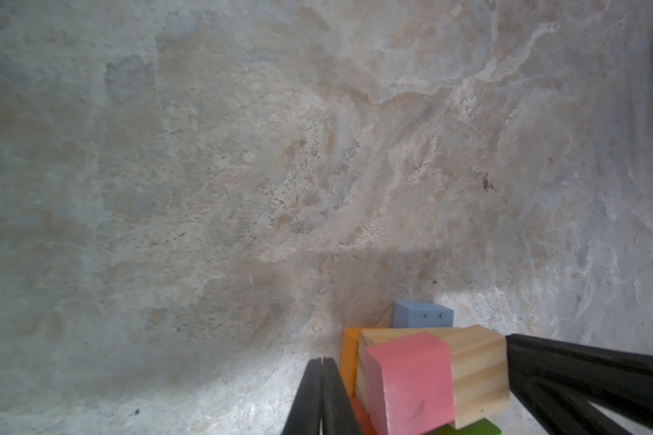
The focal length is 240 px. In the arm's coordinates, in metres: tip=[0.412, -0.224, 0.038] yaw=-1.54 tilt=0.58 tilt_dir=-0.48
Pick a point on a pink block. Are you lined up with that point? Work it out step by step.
Pink block: at (406, 364)
Going straight down, the gripper lands at: (301, 342)
Gap right in the image ≈ 0.030 m
Gap up in the image ≈ 0.004 m
Image right, in the arm's axes = (cos(yaw), sin(yaw)) = (cos(-1.54), sin(-1.54)) = (0.031, -1.000)
Image up, in the arm's axes = (-sin(yaw), cos(yaw)) = (1.000, 0.031)
Move = gap right × image right + gap up × image up = 0.030 × (0.031, -1.000) + 0.004 × (1.000, 0.031) = (0.005, -0.030) m
New position = tip + move = (0.412, -0.224) + (0.005, -0.030) = (0.417, -0.254) m
Distance to move = √(0.005² + (-0.030)²) = 0.030 m
Lined up (within 0.02 m)? 0.030 ≥ 0.02, so no
